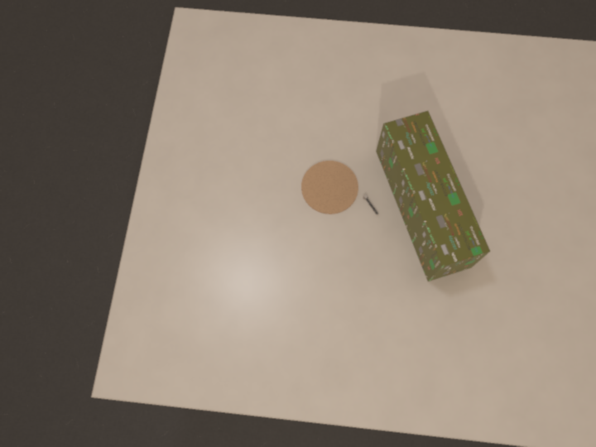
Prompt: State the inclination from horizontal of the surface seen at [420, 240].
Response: 90°.

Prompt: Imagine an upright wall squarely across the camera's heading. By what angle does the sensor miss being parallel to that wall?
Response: 71°.

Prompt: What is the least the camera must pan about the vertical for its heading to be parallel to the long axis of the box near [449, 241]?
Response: 15°.

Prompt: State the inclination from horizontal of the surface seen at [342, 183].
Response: 0°.

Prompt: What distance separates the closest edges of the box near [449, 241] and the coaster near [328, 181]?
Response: 50 millimeters.

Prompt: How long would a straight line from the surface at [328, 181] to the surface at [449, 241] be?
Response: 239 millimeters.

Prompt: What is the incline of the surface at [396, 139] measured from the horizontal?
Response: 0°.

